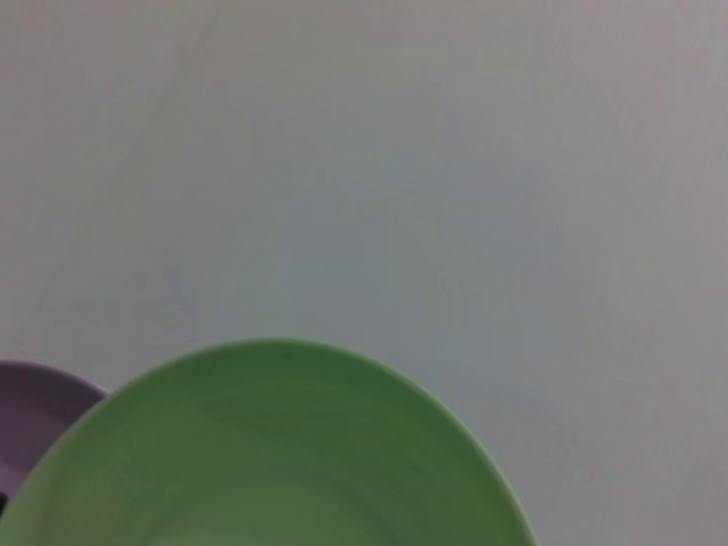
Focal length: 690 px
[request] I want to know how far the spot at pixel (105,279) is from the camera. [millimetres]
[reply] Around 607 millimetres.
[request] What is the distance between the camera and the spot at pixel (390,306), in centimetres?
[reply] Around 58.8 centimetres.
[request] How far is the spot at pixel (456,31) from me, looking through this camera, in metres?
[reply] Around 0.680 metres.
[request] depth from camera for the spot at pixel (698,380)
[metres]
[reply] Around 0.547 metres.
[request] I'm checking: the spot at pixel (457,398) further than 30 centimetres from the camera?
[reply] Yes.
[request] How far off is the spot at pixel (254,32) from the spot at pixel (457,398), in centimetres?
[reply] Around 41.6 centimetres.
